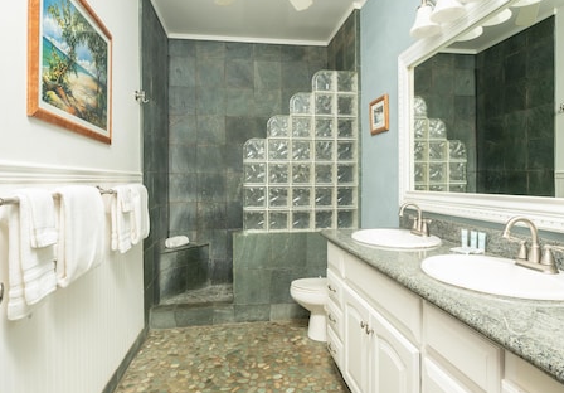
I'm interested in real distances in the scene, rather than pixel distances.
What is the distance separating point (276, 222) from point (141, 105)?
4.17ft

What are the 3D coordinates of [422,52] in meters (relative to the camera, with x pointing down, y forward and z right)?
(-0.78, 1.78, 0.76)

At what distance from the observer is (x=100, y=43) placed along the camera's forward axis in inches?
67.8

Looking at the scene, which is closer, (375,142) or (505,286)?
(505,286)

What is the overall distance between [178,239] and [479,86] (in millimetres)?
2723

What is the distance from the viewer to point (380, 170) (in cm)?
234

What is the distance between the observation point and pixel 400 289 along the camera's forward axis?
109 cm

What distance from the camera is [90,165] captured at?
1.66 metres

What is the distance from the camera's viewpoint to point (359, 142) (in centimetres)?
265

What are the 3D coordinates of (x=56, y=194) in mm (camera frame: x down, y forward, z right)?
(-9, 1219, -751)

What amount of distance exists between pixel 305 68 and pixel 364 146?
1367mm

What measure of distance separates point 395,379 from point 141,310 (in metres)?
1.84

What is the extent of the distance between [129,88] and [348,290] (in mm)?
1786

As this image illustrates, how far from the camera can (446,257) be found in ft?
3.86

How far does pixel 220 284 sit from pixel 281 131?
171cm

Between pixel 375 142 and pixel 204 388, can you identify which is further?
pixel 375 142

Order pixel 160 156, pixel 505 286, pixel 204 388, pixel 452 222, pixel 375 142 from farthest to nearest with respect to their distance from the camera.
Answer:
pixel 160 156
pixel 375 142
pixel 204 388
pixel 452 222
pixel 505 286

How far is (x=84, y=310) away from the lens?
60.8 inches

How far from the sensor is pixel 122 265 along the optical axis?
2030mm

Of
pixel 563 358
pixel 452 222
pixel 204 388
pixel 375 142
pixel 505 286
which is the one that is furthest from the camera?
pixel 375 142

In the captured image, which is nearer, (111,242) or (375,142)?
(111,242)

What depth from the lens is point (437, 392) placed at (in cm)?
90

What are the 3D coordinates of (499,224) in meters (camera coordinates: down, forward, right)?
(0.11, 1.30, 0.86)
